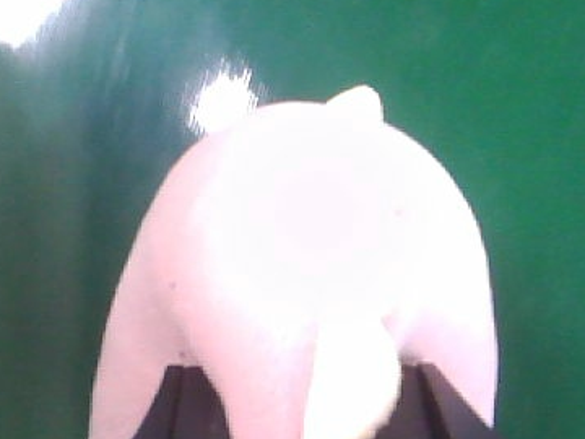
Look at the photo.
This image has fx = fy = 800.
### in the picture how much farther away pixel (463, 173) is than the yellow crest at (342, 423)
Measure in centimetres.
approximately 9.5cm

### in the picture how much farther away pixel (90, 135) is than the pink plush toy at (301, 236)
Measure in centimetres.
approximately 8.8cm

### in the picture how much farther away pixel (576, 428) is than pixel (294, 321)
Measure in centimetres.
approximately 8.0cm

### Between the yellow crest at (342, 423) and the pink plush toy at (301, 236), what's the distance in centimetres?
approximately 2.5cm

